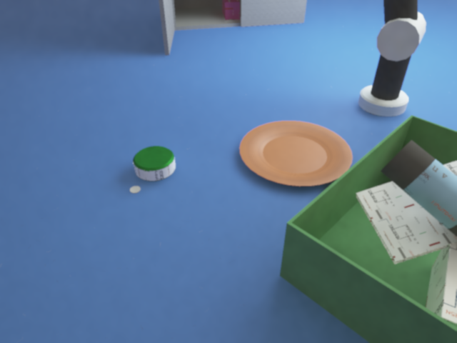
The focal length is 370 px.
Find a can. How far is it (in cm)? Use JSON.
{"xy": [154, 163], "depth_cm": 75.0}
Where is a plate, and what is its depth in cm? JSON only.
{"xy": [295, 153], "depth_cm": 82.6}
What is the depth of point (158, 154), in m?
0.773
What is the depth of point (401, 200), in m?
0.566
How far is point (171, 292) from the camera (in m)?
0.558
